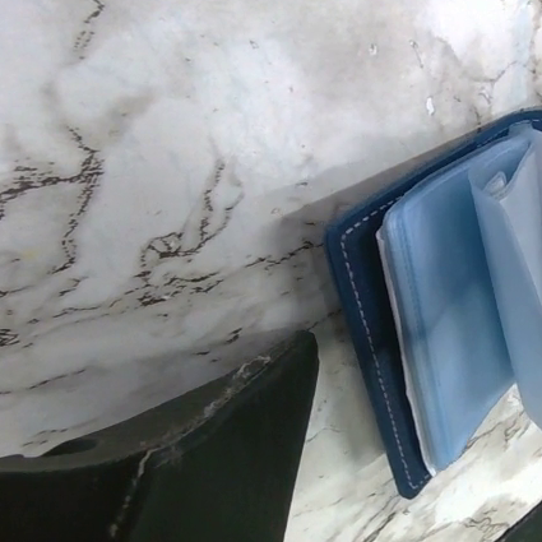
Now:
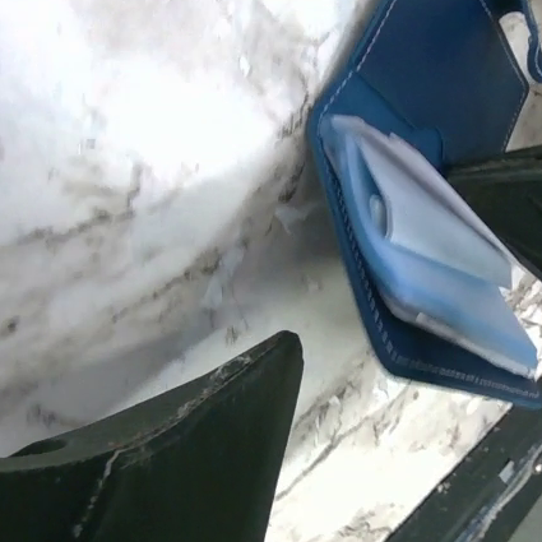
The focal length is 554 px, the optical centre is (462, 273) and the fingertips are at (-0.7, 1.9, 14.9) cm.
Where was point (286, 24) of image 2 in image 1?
[468, 66]
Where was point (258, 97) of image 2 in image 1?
[438, 134]
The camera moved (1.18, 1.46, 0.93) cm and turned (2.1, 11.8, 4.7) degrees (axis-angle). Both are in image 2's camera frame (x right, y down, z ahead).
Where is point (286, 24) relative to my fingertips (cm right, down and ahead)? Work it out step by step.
In image 1: (468, 66)
Lens distortion: small
Without the rotation = (468, 66) rotated by (-2.1, -11.8, -4.7) degrees = (337, 89)
Disparity in y = 89 - 24 = 65 px
Pixels from centre = 89 - 273 = -184 px
Depth = (focal length × move down - pixels from centre × move ahead) / disparity = (554 × 1.46 - (-184) × 0.93) / 65 = (808.84 - (-171.12)) / 65 = 979.96 / 65 = 15.1 cm
Right of the camera = (x - centre x) × depth / focal length = (286 - 462) × 15.1 / 554 = -4.8 cm
Down from the camera = (y - centre y) × depth / focal length = (24 - 273) × 15.1 / 554 = -6.8 cm
Offset = (right, down, depth) - fingertips = (-4.8, -6.8, 15.1) - (-0.7, 1.9, 14.9) = (-4.1, -8.7, 0.2) cm
Between the fingers? no
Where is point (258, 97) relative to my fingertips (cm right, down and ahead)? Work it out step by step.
In image 1: (438, 134)
Lens distortion: small
Without the rotation = (438, 134) rotated by (-2.1, -11.8, -4.7) degrees = (311, 159)
Disparity in y = 159 - 97 = 62 px
Pixels from centre = 159 - 273 = -114 px
Depth = (focal length × move down - pixels from centre × move ahead) / disparity = (554 × 1.46 - (-114) × 0.93) / 62 = (808.84 - (-106.02)) / 62 = 914.86 / 62 = 14.8 cm
Right of the camera = (x - centre x) × depth / focal length = (258 - 462) × 14.8 / 554 = -5.4 cm
Down from the camera = (y - centre y) × depth / focal length = (97 - 273) × 14.8 / 554 = -4.7 cm
Offset = (right, down, depth) - fingertips = (-5.4, -4.7, 14.8) - (-0.7, 1.9, 14.9) = (-4.7, -6.6, -0.1) cm
Between the fingers? no
